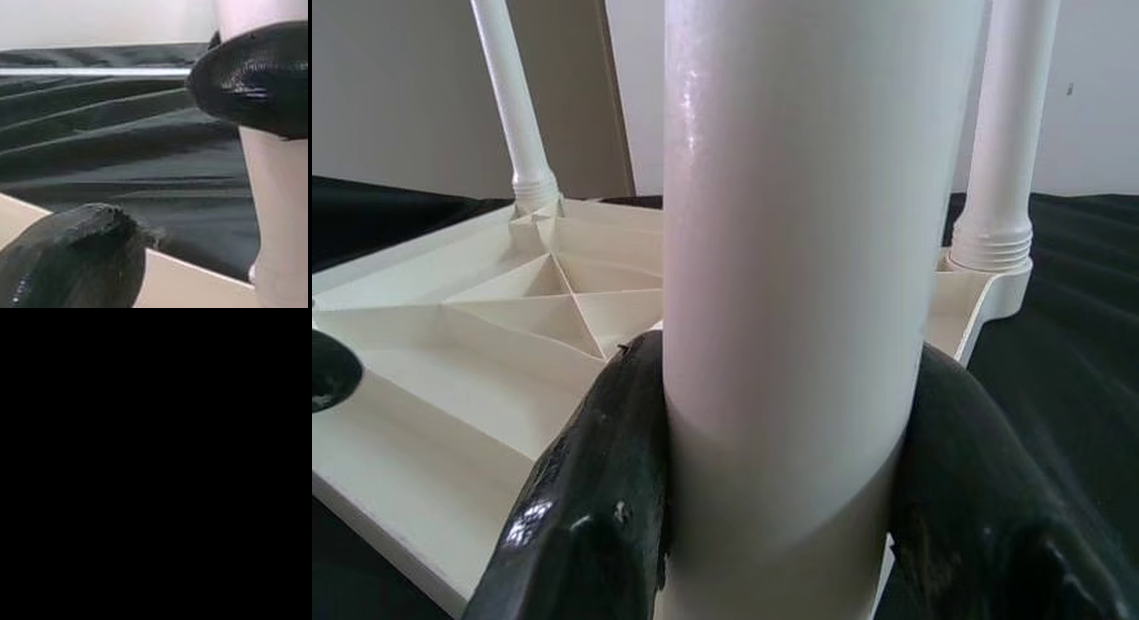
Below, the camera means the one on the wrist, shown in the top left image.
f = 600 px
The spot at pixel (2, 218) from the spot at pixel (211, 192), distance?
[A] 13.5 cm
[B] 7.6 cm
[A] 13.5 cm

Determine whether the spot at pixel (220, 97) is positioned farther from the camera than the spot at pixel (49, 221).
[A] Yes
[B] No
[A] Yes

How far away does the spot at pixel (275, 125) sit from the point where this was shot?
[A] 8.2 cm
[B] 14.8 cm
[B] 14.8 cm

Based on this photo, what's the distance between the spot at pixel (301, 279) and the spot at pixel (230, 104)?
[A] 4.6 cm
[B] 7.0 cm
[B] 7.0 cm

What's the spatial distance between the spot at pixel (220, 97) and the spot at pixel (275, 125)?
1.5 cm

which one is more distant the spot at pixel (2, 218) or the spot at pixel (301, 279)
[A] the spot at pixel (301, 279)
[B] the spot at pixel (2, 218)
[B] the spot at pixel (2, 218)

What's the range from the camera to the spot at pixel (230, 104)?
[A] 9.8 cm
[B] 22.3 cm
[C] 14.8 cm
[C] 14.8 cm

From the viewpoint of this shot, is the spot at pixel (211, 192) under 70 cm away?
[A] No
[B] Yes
[B] Yes

